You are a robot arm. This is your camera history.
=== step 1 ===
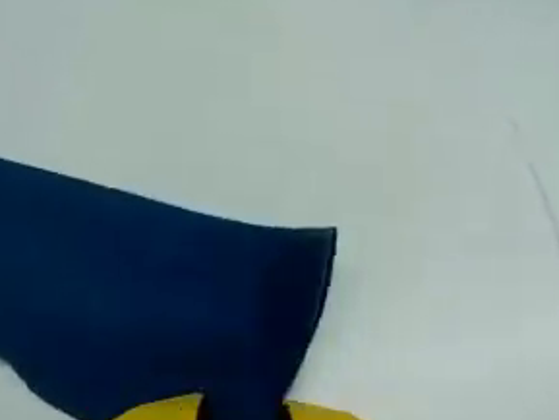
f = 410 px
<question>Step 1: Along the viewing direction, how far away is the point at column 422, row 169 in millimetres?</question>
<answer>The range from the camera to the point at column 422, row 169 is 183 mm.</answer>
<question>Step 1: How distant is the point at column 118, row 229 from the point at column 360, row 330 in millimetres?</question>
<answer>The 3D distance between the point at column 360, row 330 and the point at column 118, row 229 comes to 97 mm.</answer>
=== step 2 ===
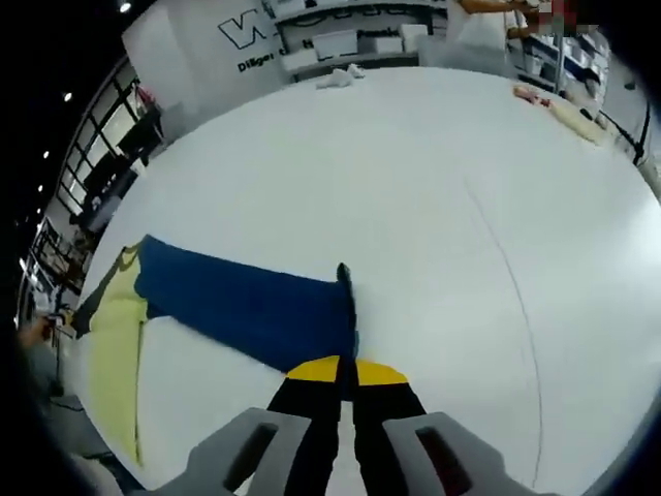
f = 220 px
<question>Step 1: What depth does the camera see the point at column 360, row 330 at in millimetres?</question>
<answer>The estimated depth of the point at column 360, row 330 from the camera is 139 mm.</answer>
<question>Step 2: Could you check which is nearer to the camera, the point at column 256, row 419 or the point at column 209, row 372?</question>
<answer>Depth-wise, of the point at column 256, row 419 and the point at column 209, row 372, the nearer is the point at column 256, row 419.</answer>
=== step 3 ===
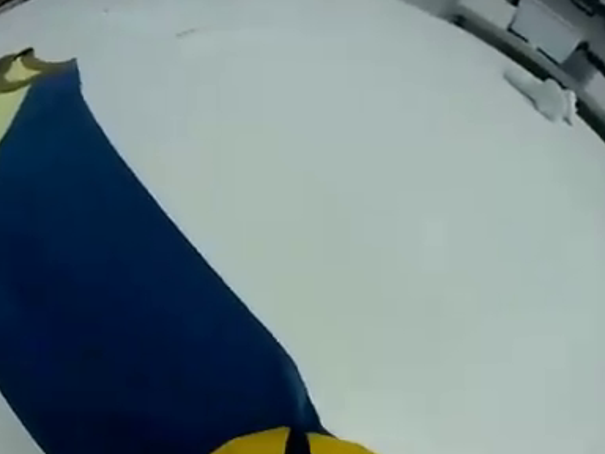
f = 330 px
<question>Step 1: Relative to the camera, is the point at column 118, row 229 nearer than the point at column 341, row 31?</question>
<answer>yep</answer>
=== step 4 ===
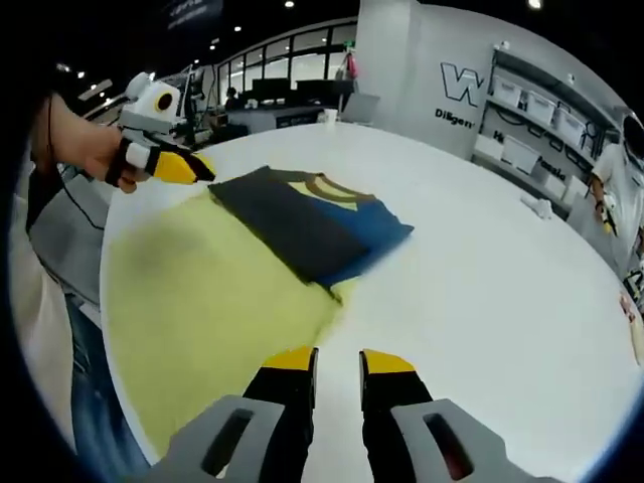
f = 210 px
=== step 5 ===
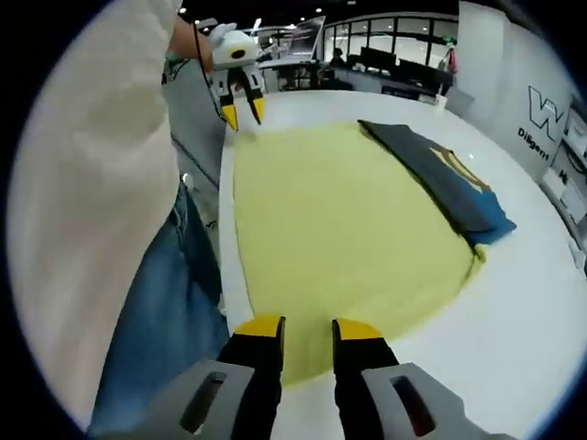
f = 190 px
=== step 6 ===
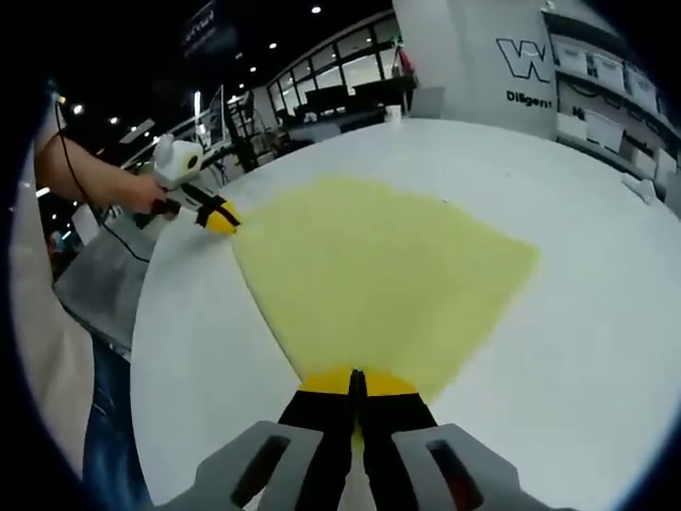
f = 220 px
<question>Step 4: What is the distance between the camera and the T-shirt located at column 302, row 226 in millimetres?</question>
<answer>As far as I can tell, the T-shirt located at column 302, row 226 is 280 mm from the camera.</answer>
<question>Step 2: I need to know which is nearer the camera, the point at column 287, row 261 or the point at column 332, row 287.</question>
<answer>Of the point at column 287, row 261 and the point at column 332, row 287, the camera is closer to the point at column 332, row 287.</answer>
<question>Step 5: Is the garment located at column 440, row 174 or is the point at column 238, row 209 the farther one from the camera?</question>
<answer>Checking the garment located at column 440, row 174 against the point at column 238, row 209, the farther from the camera turns out to be the garment located at column 440, row 174.</answer>
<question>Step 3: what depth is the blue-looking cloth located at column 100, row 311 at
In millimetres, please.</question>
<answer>The estimated depth of the blue-looking cloth located at column 100, row 311 from the camera is 118 mm.</answer>
